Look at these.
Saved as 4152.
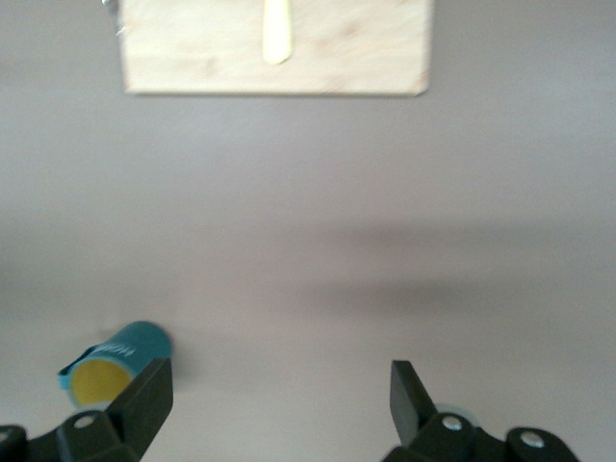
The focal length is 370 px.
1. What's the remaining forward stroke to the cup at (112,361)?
23.4 centimeters
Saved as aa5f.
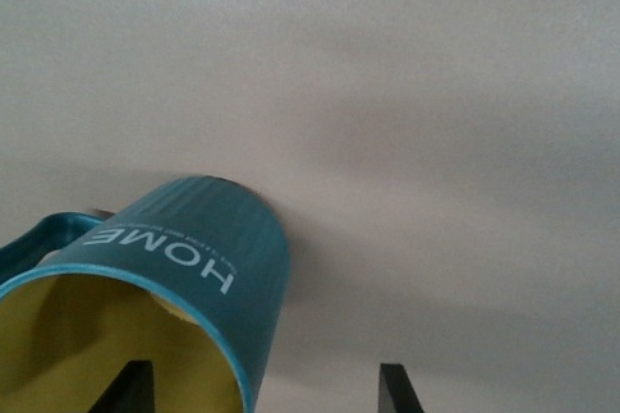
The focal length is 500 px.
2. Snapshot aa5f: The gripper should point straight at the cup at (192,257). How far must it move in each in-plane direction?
Left: 2.1 centimeters, up: 4.6 centimeters
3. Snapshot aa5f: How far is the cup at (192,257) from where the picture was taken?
14.1 centimeters
